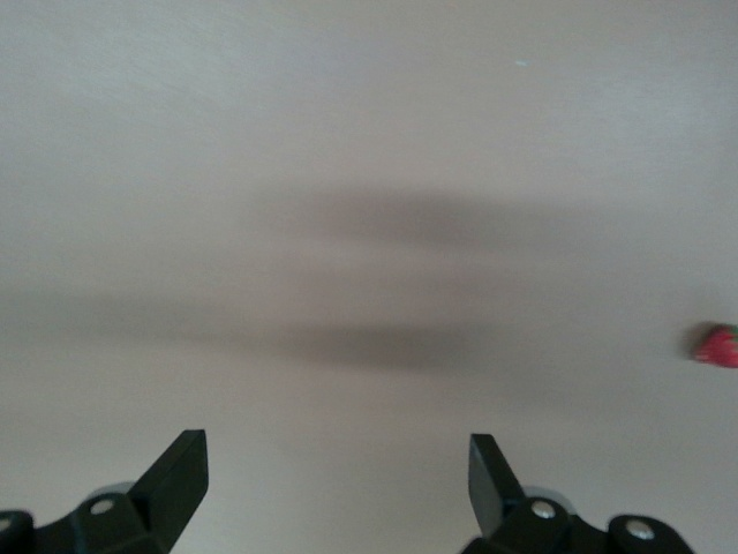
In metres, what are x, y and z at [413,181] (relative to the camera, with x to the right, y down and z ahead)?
(0.026, -0.061, 0.280)

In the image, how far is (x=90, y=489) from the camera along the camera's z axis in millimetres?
332

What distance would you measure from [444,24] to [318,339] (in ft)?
0.691

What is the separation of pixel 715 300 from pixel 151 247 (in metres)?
0.397

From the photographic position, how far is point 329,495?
35.2 cm

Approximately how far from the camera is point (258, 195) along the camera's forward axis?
0.275 meters

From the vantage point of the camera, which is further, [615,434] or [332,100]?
[615,434]

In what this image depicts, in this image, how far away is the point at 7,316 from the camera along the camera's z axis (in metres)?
0.286

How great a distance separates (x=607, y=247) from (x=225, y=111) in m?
0.263

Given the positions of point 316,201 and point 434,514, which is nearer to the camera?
point 316,201

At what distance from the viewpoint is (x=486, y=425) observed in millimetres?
344

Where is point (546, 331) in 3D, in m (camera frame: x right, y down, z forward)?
(0.126, 0.038, 0.322)

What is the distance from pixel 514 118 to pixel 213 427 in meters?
0.295

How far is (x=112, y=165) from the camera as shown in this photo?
26.3cm

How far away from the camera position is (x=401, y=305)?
12.05 inches

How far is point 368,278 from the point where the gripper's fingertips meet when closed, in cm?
14.7

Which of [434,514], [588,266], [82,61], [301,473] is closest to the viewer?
[82,61]

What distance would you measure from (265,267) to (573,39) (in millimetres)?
233

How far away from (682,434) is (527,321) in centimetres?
17.9

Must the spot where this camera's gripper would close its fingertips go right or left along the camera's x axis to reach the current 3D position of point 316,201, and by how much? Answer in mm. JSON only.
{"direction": "left", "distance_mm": 24}

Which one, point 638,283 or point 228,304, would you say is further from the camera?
point 638,283

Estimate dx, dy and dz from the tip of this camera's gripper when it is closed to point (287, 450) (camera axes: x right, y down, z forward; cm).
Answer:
(-5.3, 7.0, 17.2)

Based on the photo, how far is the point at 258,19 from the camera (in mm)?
245

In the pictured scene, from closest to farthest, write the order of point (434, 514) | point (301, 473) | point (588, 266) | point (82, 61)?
1. point (82, 61)
2. point (588, 266)
3. point (301, 473)
4. point (434, 514)

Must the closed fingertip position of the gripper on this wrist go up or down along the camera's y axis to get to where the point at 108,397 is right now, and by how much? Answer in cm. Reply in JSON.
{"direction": "down", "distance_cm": 2.3}

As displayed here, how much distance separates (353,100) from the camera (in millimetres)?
263

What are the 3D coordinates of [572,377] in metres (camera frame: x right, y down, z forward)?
(0.152, 0.075, 0.337)
